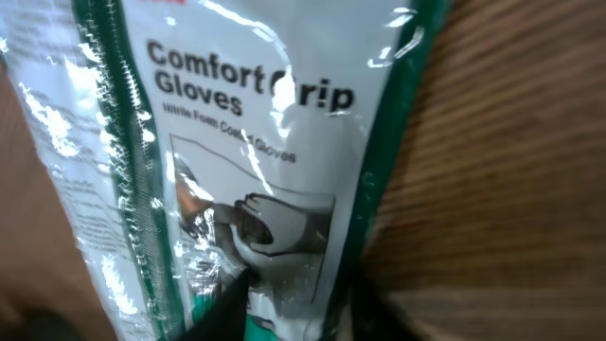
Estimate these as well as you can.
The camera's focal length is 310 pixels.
Q: Check whether the distance from the camera to the spot at [325, 244] exceeds 2 inches.
(a) Yes (b) No
A: (a) Yes
Q: Camera-to-spot at [93, 40] range?
(a) 6.1 inches (b) 0.6 inches (c) 2.8 inches (d) 1.3 inches
A: (c) 2.8 inches
Q: Let me check the distance from the spot at [376, 78] to the spot at [93, 40].
(a) 6.5 inches (b) 4.1 inches (c) 2.6 inches
A: (c) 2.6 inches
Q: Work out how far the spot at [435, 278] is from the spot at [458, 176].
(a) 0.6 inches (b) 1.3 inches (c) 0.3 inches
A: (b) 1.3 inches
Q: From the camera, how far is the spot at [241, 60]?
(a) 4.5 inches (b) 2.4 inches
A: (b) 2.4 inches
Q: Please compute the straight-line distance between the spot at [241, 60] and the spot at [272, 168].
(a) 0.9 inches (b) 1.7 inches
A: (a) 0.9 inches
